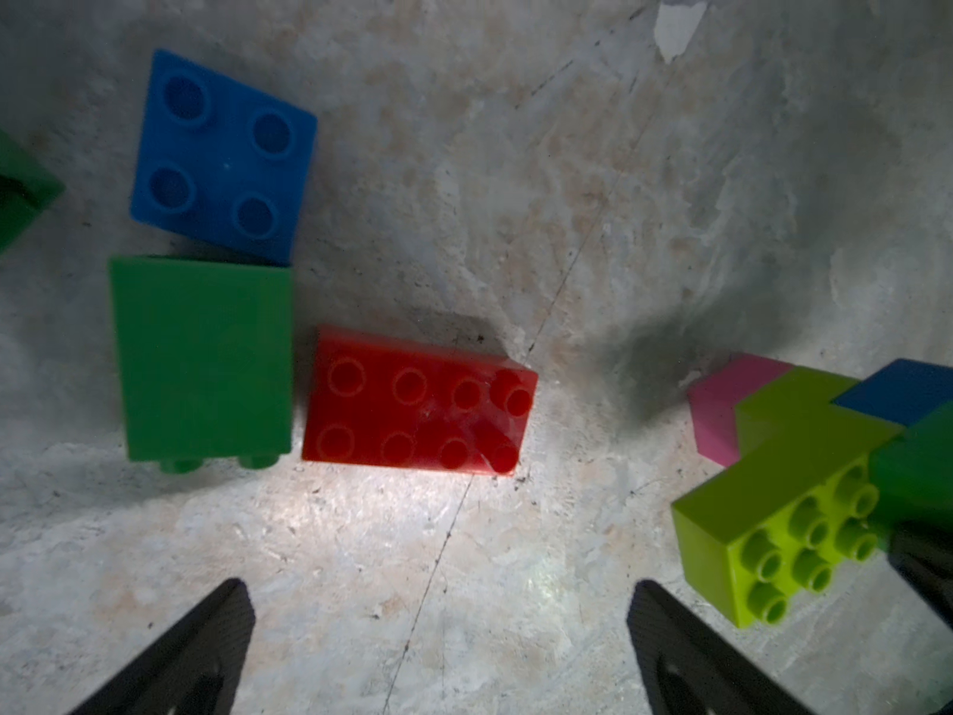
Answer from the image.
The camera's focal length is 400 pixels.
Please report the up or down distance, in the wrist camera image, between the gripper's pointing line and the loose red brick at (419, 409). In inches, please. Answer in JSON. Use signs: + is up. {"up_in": 1.1}
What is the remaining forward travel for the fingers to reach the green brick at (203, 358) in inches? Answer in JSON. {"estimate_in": 0.4}
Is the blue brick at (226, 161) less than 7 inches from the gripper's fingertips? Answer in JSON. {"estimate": true}
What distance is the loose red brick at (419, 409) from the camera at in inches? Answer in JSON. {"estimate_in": 4.3}
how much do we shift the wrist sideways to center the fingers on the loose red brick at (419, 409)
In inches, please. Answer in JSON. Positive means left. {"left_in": 0.2}
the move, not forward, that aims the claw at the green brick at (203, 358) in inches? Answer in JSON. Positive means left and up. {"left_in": 1.9, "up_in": 2.1}
